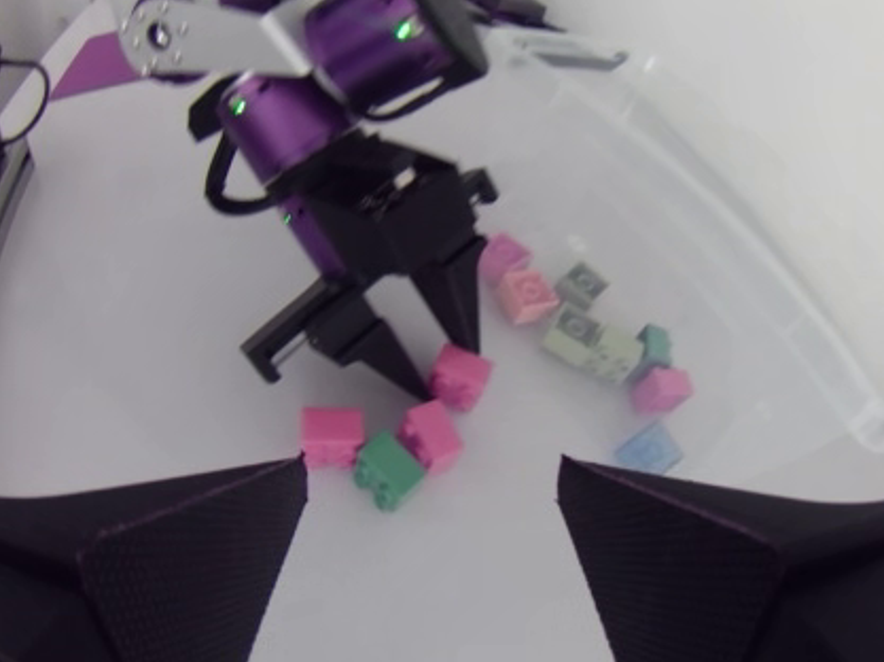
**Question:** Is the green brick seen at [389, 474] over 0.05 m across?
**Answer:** No

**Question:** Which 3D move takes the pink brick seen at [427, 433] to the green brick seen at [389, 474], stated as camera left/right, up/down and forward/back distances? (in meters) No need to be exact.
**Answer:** Left 0.02 m, then down 0.02 m, then back 0.02 m

